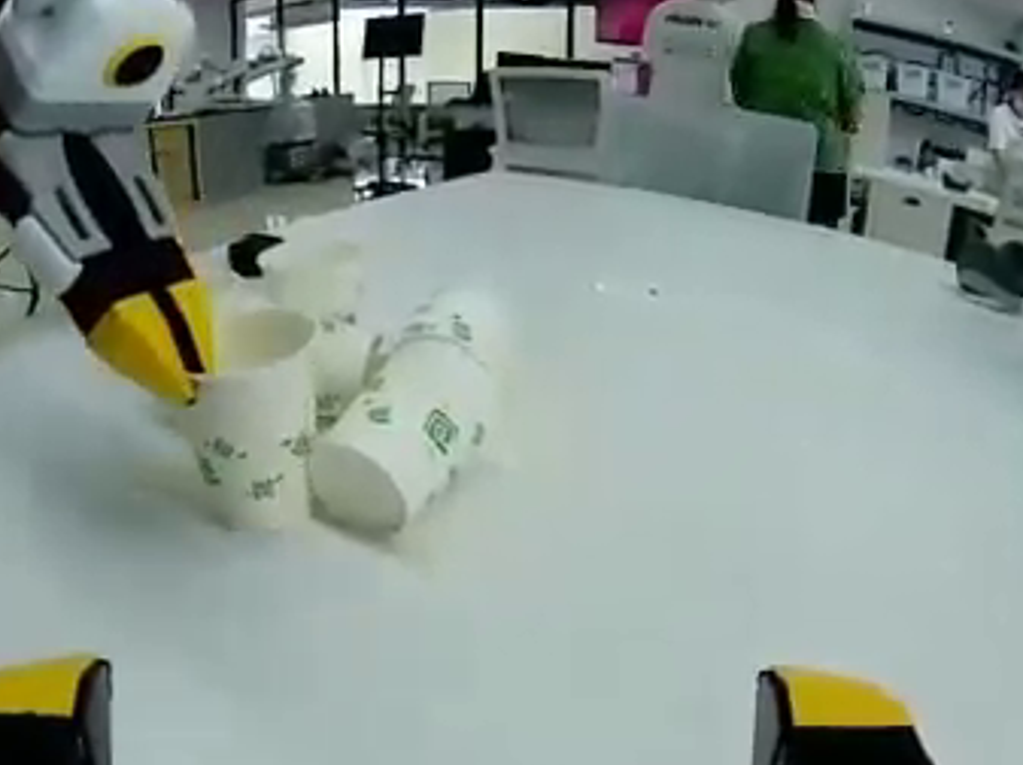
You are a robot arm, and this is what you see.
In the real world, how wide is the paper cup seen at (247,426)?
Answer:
55 millimeters
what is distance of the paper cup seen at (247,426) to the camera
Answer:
248 millimeters
